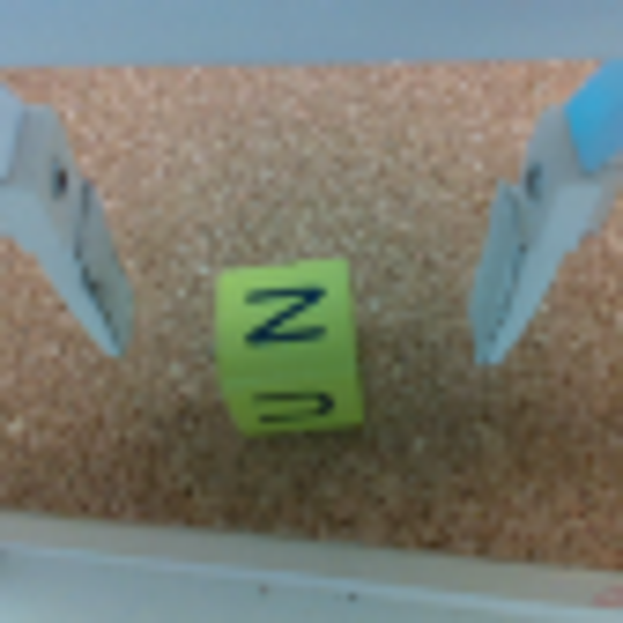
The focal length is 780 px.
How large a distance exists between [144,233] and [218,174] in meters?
0.034

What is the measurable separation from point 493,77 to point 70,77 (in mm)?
161

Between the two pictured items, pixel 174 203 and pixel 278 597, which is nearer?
pixel 174 203

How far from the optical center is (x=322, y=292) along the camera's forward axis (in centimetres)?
20.2

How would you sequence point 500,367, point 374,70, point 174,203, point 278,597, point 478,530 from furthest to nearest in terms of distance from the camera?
1. point 278,597
2. point 374,70
3. point 174,203
4. point 500,367
5. point 478,530

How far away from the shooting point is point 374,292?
24.1 cm

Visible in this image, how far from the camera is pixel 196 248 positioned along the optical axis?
258mm

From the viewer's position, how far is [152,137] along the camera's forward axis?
28.6cm

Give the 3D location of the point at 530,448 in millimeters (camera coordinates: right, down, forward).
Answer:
(57, 37, 210)

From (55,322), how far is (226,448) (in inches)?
2.87

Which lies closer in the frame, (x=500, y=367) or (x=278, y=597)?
(x=500, y=367)

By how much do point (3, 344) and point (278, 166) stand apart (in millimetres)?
107

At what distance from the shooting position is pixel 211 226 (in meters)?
0.262

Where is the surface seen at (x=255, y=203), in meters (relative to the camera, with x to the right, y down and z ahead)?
(-0.021, -0.037, 0.264)

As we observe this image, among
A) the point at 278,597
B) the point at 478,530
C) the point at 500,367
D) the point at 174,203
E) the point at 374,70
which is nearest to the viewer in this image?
the point at 478,530

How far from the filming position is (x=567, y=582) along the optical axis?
20.5cm

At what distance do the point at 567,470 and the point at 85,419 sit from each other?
136 mm

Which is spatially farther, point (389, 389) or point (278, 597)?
point (278, 597)

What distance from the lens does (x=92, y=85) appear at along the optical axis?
0.303 m

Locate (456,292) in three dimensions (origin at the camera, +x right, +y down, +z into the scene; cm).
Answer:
(4.2, -0.6, 23.8)

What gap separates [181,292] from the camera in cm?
24.9

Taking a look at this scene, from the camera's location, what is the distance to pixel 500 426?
8.44 inches
